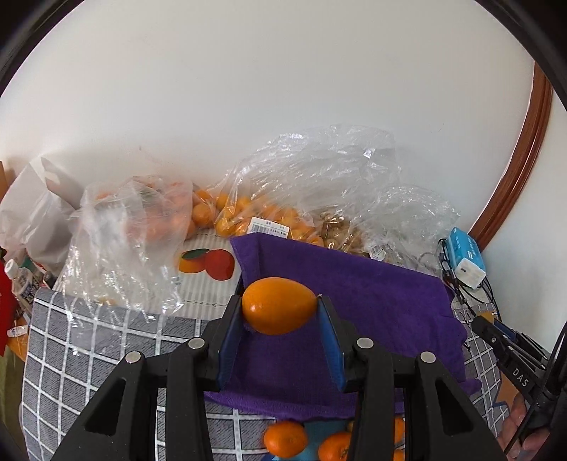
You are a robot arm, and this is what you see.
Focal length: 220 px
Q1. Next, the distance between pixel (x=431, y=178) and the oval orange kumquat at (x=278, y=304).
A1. 45.1 centimeters

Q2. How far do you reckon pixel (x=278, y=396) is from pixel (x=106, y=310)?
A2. 21.2 centimeters

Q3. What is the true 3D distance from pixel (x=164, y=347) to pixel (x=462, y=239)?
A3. 62.0 centimeters

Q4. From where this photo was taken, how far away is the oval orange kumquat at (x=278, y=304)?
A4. 10.9 centimeters

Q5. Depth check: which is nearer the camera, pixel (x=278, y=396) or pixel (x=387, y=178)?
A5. pixel (x=278, y=396)

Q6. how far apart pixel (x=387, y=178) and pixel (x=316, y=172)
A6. 13.0 centimeters

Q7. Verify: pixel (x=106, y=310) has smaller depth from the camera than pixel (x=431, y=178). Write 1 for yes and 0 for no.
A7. 1

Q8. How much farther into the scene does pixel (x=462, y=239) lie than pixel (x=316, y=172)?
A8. 7.8 centimeters

